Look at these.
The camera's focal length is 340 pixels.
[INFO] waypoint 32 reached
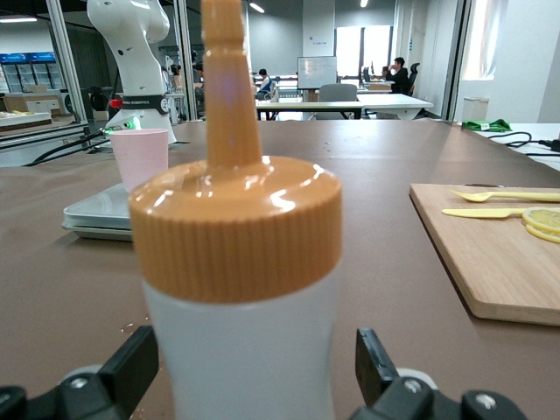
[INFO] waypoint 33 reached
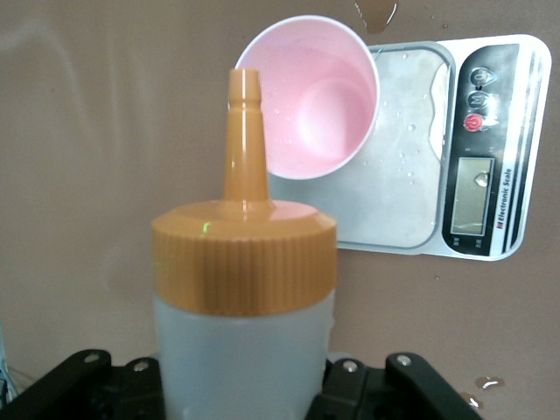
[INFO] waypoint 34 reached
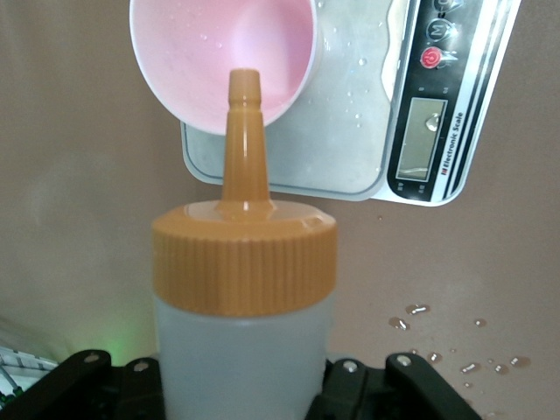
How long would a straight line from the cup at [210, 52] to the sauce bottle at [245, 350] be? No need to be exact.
16 cm
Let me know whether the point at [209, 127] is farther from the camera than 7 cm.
yep
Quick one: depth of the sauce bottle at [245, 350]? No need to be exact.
8 cm
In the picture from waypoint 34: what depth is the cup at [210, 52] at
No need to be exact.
18 cm
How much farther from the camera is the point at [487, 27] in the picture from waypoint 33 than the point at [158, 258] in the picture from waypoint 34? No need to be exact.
15 cm
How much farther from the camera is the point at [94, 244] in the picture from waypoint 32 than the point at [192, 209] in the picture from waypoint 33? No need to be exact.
31 cm
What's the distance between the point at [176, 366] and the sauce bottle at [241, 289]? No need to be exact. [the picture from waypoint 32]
4 cm
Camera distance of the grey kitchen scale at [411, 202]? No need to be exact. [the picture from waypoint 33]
23 cm
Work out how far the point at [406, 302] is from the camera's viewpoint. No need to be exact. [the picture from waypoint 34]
30 cm
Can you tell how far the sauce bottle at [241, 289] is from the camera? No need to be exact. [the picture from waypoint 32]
8 cm
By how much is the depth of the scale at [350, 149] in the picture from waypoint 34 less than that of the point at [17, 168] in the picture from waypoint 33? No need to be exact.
20 cm
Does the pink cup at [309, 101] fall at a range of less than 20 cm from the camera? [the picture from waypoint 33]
nope
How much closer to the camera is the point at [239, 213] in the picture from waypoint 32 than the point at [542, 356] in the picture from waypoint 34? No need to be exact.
21 cm
